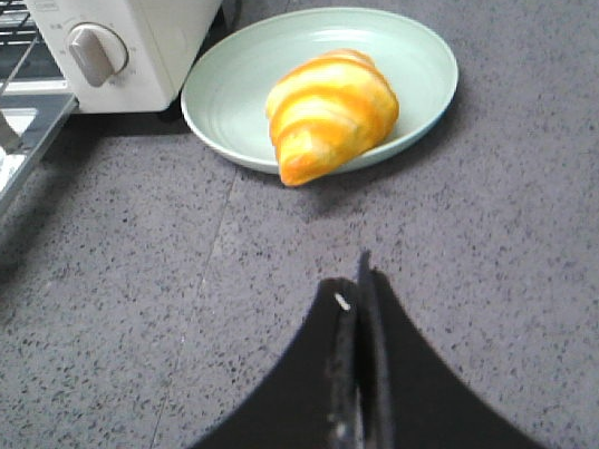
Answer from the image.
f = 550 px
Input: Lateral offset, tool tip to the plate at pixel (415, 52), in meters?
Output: My estimate is 0.049 meters to the right.
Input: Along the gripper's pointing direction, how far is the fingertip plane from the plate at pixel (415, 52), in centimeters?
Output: Estimated 33.2 centimeters.
